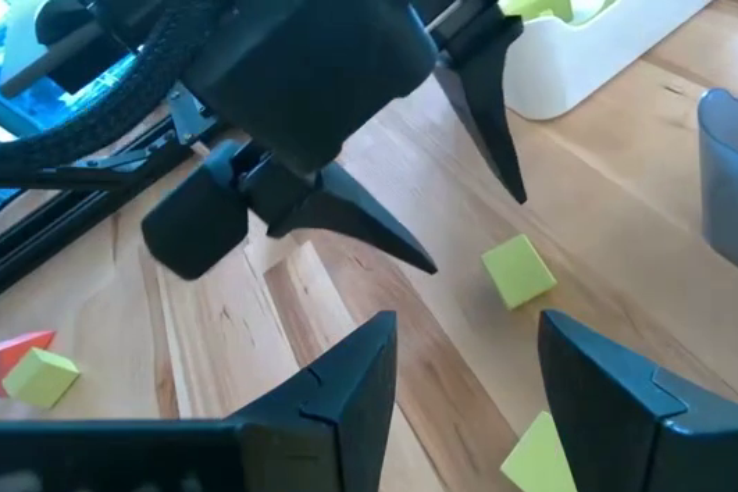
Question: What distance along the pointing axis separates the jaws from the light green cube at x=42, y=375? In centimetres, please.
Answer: ~18.9 cm.

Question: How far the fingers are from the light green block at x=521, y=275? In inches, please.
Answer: ~6.2 in.

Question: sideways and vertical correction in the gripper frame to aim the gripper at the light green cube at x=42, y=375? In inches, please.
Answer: Left: 12.1 in, then down: 6.0 in.

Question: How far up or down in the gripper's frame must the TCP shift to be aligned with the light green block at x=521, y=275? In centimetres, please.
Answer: Down: 4.9 cm.

